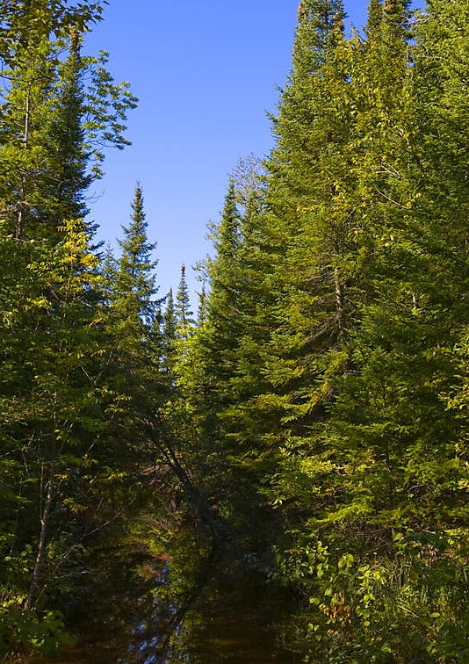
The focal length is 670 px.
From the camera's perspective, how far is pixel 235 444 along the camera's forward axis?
25.4 metres

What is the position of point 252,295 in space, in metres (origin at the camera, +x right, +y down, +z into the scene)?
(0.76, -1.51, 27.25)

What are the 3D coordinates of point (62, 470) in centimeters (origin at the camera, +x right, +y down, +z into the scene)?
(-391, 314, 1608)

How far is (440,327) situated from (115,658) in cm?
896

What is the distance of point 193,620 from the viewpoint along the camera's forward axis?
55.9 feet

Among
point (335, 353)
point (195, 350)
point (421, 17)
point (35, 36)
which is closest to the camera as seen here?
point (35, 36)

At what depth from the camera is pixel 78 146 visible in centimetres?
2549

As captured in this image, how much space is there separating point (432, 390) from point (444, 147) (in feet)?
15.9

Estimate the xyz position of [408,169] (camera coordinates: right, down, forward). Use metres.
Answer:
(3.92, -3.65, 14.61)

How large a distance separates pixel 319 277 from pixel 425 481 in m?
8.94

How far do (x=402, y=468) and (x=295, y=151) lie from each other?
1347 cm

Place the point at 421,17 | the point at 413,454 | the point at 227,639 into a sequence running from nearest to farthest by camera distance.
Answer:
the point at 413,454
the point at 227,639
the point at 421,17

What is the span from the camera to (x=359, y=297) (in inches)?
764

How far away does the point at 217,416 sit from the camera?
2498cm

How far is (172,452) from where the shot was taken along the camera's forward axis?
22.6m

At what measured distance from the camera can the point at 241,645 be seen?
1471 centimetres

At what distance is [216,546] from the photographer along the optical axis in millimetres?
24992

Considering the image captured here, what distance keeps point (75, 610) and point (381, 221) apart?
1226 centimetres

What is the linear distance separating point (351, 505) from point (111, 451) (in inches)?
322

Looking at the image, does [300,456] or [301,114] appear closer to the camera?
[300,456]

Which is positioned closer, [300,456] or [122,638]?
[122,638]

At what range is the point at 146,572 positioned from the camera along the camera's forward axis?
2346 centimetres

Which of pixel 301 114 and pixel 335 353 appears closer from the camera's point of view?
pixel 335 353
